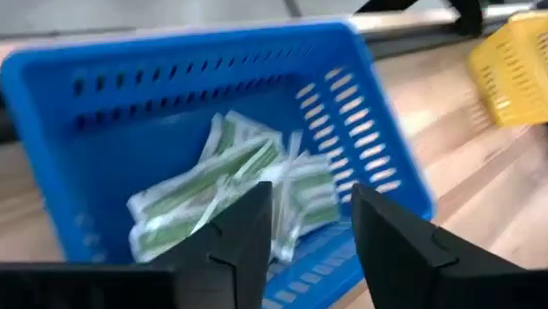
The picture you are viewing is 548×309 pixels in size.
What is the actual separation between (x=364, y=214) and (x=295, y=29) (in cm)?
10.3

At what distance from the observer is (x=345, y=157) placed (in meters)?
0.20

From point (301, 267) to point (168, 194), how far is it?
6.9cm

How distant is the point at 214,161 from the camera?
0.551 feet

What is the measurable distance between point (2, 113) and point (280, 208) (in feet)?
0.40

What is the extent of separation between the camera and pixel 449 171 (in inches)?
11.22

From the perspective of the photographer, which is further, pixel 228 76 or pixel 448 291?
pixel 228 76

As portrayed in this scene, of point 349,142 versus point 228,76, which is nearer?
point 228,76

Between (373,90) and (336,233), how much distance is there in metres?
0.08

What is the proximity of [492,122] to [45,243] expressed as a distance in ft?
1.31

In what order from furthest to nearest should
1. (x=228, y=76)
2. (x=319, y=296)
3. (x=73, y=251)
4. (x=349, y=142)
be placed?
(x=349, y=142), (x=228, y=76), (x=319, y=296), (x=73, y=251)

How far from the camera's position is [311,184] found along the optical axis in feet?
0.61

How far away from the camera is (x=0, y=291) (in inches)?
1.38

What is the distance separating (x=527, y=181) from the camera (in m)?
0.35

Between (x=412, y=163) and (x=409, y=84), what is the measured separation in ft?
0.47

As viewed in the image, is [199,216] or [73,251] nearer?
[73,251]

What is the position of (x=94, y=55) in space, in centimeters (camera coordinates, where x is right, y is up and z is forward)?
(-5.8, 3.2, 10.9)

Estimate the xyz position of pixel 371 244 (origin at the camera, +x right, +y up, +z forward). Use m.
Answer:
(0.026, -0.024, 0.088)

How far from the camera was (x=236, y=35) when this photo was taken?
13.9cm

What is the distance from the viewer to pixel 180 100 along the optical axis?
16.8cm

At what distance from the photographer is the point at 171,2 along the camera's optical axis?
1162 mm

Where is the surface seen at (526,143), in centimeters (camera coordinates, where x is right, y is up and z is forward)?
(29.8, 1.3, 37.7)

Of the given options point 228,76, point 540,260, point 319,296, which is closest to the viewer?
point 319,296
